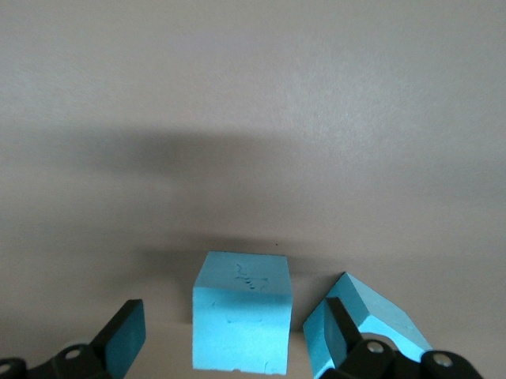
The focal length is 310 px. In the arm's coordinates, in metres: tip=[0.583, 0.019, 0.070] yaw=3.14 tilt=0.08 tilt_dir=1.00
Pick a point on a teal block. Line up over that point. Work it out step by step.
Teal block: pixel (242, 320)
Spot straight below the gripper: (242, 259)
Error right in the image ≈ 0.001 m
Error up in the image ≈ -0.026 m
Image right, in the arm's axes = (cos(yaw), sin(yaw)) = (cos(3.14), sin(3.14)) = (-1.000, 0.002)
Image up, in the arm's axes = (-sin(yaw), cos(yaw)) = (-0.002, -1.000)
Move = error right · image right + error up · image up = 0.001 · (-1.000, 0.002) + (-0.026) · (-0.002, -1.000) = (-0.001, 0.026) m
Goal = tip + move = (0.583, 0.019) + (-0.001, 0.026) = (0.582, 0.045) m
Length of the move = √((-0.001)² + 0.026²) = 0.026 m
Lined up already (within 0.02 m)? 0.026 ≥ 0.02, so no
